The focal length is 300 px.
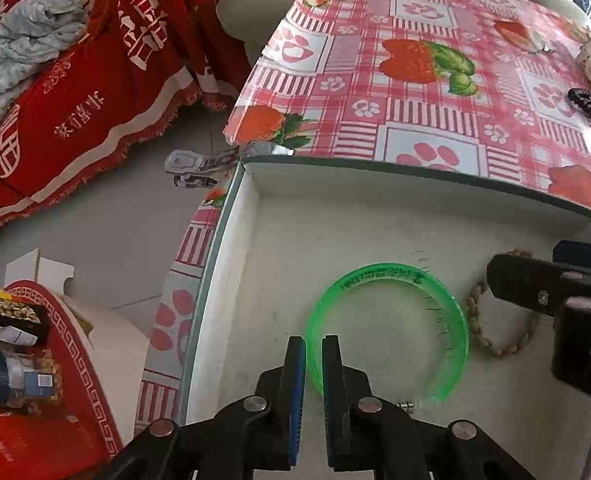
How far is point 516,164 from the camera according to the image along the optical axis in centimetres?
16.2

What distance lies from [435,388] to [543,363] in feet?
0.228

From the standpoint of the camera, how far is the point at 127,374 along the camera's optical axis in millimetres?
436

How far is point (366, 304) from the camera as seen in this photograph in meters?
0.142

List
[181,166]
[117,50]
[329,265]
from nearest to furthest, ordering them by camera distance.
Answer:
[329,265] < [181,166] < [117,50]

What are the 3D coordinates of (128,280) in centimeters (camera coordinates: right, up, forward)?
(-51.3, -11.4, 82.0)

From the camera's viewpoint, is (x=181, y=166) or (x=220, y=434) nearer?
(x=220, y=434)

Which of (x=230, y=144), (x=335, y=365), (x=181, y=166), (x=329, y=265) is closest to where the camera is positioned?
(x=335, y=365)

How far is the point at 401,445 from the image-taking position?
0.056m

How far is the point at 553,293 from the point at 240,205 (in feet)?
0.476

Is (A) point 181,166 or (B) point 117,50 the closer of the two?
(A) point 181,166

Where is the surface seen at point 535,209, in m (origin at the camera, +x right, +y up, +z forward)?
(0.129, 0.020, 0.125)

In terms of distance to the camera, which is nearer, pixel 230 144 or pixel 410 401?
pixel 410 401

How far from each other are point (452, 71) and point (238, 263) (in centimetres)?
22.9

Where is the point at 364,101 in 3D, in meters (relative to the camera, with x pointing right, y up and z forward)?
(0.049, 0.102, 0.201)

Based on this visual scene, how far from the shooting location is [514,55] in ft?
0.674

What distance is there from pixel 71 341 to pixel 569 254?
0.631 m

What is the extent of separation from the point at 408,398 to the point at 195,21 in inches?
32.22

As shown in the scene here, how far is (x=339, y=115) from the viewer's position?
7.88 inches

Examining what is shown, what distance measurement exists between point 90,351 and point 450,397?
1.698ft

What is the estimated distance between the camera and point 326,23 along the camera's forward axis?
25.2cm

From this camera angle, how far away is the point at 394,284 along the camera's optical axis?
0.142 metres

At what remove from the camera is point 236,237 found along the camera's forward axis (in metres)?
0.155
